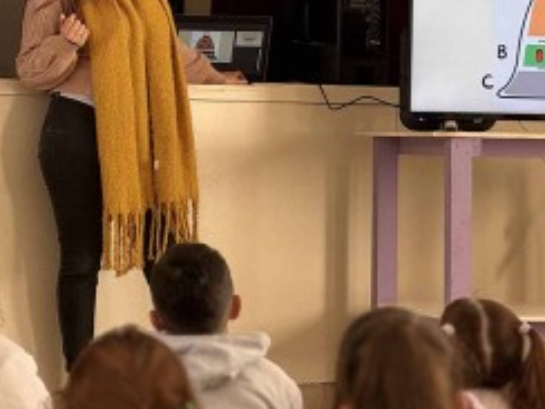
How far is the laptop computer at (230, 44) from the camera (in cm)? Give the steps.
Edge pixels: (177, 30), (272, 30)
Actual size: about 27.3 cm
Size in the image = 272 - 177 = 95 px
Focal length: about 2740 px
Distance from the camera = focal length * actual size / size in the image = 2740 * 27.3 / 95 = 787.4 cm
